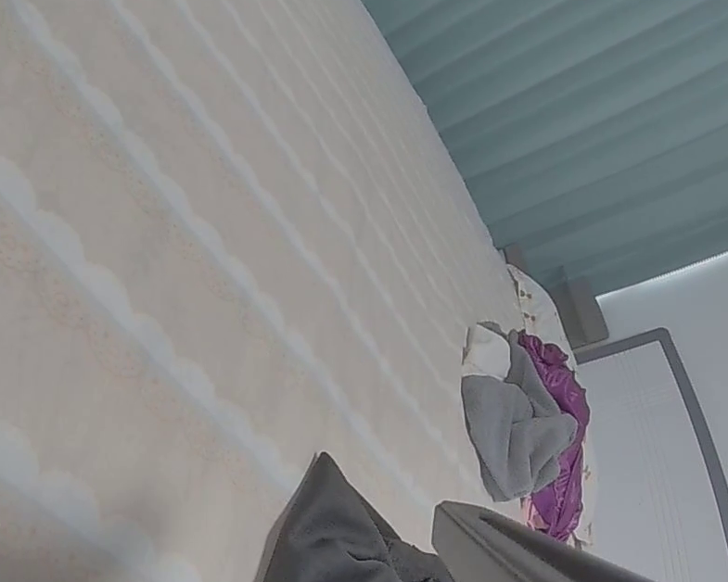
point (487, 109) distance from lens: 1.582 m
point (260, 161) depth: 0.323 m
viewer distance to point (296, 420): 0.264 m
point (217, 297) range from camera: 0.235 m
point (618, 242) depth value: 1.850 m
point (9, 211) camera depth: 0.138 m
